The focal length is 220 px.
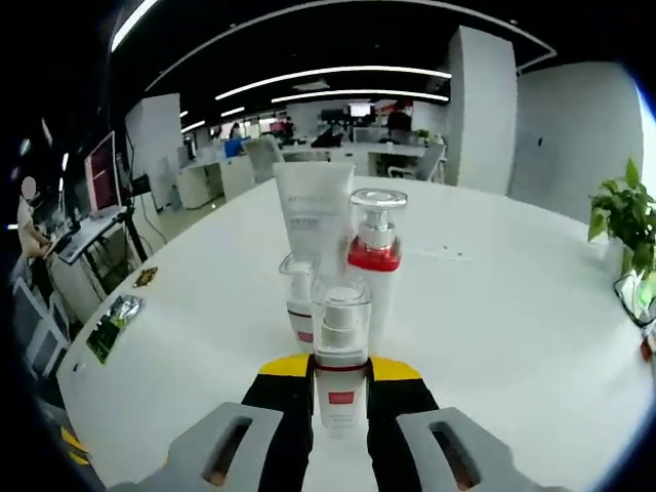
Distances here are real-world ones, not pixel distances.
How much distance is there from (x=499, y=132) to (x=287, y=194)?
9.233 feet

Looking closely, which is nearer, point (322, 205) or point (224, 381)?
point (322, 205)

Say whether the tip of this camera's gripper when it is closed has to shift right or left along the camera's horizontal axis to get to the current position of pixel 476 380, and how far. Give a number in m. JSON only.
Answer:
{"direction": "right", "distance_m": 0.134}

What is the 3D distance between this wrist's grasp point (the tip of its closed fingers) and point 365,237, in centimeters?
7.2

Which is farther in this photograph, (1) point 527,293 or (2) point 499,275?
(2) point 499,275

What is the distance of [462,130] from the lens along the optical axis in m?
1.884

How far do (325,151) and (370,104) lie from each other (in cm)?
306.2

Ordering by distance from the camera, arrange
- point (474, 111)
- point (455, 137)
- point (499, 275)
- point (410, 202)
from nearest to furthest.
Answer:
point (499, 275) → point (410, 202) → point (474, 111) → point (455, 137)

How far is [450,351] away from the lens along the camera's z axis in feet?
0.696

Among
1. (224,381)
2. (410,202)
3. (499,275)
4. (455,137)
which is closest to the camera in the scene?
(224,381)

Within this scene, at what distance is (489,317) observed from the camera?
0.245 metres

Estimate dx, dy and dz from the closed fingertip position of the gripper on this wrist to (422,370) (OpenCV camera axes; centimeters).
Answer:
(7.4, 6.5, 6.8)

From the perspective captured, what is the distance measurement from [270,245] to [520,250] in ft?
1.870

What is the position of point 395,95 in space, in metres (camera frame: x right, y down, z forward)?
(1.288, -3.904, 4.072)

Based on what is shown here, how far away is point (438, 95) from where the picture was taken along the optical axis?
382.4 cm

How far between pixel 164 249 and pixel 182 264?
0.468 ft

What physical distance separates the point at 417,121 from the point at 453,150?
2.967 m

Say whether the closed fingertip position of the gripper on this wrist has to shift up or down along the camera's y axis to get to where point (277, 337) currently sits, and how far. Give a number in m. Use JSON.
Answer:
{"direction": "down", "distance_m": 0.041}

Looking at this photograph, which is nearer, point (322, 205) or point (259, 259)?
point (322, 205)

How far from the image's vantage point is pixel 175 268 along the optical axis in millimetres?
356

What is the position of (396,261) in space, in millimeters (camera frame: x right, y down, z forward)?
(37, 3, 146)

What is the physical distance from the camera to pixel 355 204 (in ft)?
0.473

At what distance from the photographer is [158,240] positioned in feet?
4.717

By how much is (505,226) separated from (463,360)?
50.1cm

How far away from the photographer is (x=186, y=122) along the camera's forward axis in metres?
3.572

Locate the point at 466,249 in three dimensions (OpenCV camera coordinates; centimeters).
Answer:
(25.7, -1.5, 39.5)

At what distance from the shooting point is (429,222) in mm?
499
